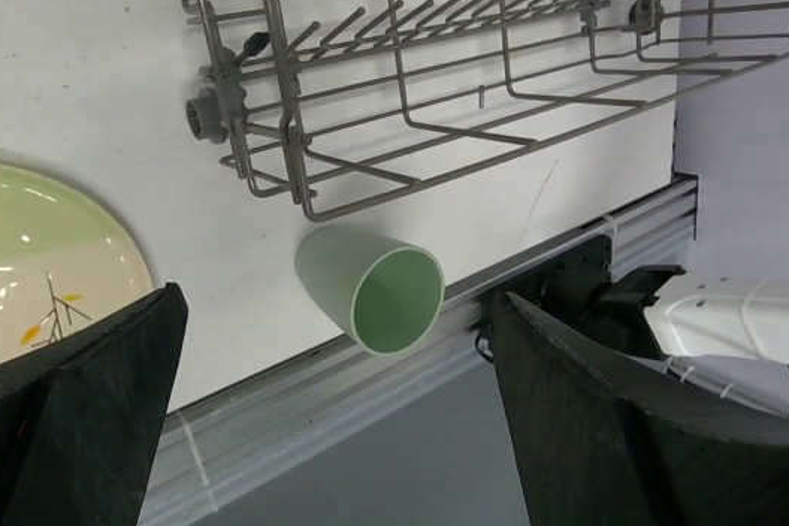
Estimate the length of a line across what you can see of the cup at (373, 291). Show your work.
True size ~ 11.3 cm
Edges: (297, 266), (437, 313)
Size in the image = sqrt((437 - 297)**2 + (313 - 266)**2) = 148 px
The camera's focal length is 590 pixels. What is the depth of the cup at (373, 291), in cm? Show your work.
Distance from the camera = focal length * true size / size in the image = 590 * 11.3 / 148 = 45.0 cm
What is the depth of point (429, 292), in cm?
42.0
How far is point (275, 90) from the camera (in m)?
0.417
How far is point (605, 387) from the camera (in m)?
0.084
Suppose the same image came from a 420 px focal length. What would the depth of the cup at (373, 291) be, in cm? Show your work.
Distance from the camera = focal length * true size / size in the image = 420 * 11.3 / 148 = 32.1 cm
